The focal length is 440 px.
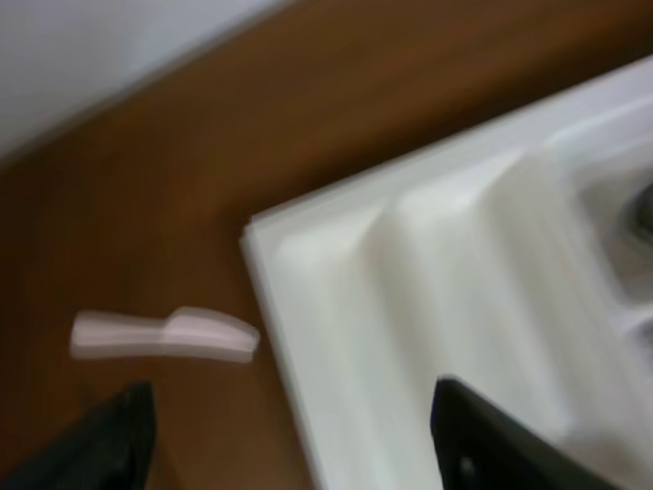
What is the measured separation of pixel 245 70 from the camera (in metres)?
0.361

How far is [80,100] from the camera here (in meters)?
0.393

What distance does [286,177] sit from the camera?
34.0 centimetres

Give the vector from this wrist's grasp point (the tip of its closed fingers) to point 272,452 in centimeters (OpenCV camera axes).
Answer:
(-3.2, 11.7, 22.3)

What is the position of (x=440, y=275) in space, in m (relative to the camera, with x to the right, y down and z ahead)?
(0.075, 0.020, 0.298)

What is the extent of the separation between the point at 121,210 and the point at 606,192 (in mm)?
365

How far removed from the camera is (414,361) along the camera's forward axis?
0.297m

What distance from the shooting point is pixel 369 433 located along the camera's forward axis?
300mm

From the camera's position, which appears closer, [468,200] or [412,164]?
[412,164]

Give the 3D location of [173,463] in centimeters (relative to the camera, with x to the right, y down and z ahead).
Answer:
(-12.1, 17.3, 33.9)

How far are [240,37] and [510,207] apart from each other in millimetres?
255

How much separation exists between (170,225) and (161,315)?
7.5cm

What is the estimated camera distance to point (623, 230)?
26.8cm

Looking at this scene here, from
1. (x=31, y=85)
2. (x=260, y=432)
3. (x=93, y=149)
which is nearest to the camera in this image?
(x=260, y=432)

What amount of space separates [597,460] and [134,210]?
0.377 metres

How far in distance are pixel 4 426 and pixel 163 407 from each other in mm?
182

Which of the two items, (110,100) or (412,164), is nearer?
(412,164)

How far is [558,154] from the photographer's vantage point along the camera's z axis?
0.859 feet

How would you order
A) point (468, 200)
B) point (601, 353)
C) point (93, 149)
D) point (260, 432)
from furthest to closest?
point (93, 149) → point (260, 432) → point (468, 200) → point (601, 353)

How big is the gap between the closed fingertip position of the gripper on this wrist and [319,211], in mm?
191

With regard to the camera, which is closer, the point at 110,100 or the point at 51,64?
the point at 51,64

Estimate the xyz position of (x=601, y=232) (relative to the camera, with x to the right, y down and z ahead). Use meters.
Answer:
(0.163, -0.008, 0.271)

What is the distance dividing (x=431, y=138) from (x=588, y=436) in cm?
20.7

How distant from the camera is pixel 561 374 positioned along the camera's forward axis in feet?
0.888

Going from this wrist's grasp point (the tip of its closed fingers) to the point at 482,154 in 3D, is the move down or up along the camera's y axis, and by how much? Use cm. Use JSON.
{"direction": "up", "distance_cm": 8.5}

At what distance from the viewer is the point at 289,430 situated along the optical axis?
317mm

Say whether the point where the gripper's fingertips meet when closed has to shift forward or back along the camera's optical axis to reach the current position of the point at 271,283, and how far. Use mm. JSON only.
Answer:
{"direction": "forward", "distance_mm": 188}
